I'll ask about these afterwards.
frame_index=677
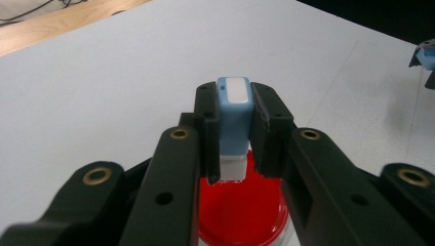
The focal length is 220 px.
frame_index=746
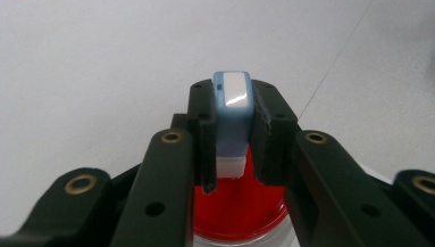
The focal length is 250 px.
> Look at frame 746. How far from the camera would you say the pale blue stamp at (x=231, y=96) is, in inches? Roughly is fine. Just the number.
4
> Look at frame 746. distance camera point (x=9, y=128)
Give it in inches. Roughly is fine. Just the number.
6
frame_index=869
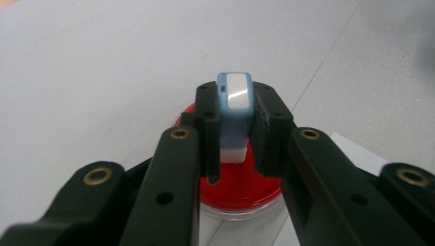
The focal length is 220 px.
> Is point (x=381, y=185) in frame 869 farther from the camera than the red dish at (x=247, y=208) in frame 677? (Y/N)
N
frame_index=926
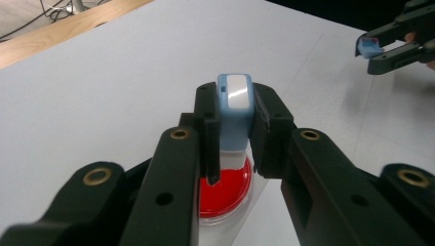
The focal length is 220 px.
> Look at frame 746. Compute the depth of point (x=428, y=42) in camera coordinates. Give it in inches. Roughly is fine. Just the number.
9
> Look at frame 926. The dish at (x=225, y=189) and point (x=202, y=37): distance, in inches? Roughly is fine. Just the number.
10
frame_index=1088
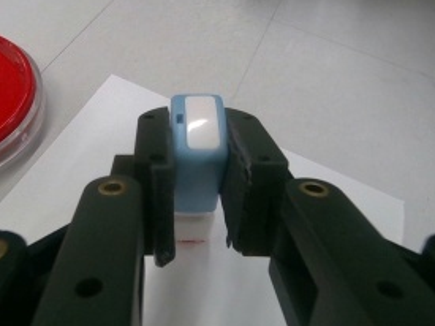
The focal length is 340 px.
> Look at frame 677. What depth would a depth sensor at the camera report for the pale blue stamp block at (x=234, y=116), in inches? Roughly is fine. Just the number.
4
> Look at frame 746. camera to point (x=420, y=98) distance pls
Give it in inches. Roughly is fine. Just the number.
7
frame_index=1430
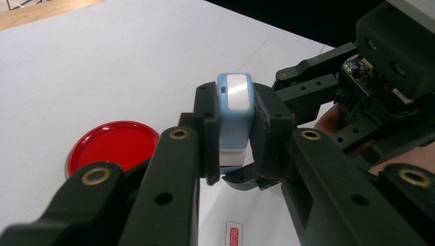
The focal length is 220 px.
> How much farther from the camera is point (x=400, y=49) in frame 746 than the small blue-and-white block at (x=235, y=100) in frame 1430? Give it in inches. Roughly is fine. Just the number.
5
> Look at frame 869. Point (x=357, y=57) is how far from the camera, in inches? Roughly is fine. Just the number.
8
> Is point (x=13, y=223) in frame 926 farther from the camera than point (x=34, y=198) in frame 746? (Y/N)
Y
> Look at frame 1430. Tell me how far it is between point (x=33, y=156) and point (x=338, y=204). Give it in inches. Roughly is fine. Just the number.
9
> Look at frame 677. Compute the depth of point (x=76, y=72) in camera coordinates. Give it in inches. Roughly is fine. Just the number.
9
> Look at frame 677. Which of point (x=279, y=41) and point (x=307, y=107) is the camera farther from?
point (x=279, y=41)
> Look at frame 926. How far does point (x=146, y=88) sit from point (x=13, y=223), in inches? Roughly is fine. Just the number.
6
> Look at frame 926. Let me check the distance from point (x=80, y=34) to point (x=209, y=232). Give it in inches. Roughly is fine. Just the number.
13
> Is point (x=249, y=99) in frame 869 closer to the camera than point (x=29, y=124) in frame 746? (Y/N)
Y
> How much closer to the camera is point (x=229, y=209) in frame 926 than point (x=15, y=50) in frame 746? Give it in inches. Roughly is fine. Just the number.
1
